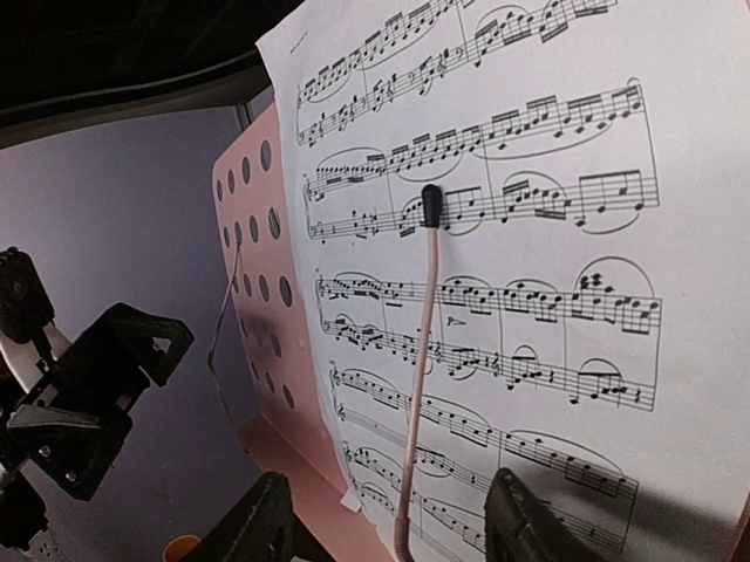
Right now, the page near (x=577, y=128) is 10.0 cm from the gripper tips.
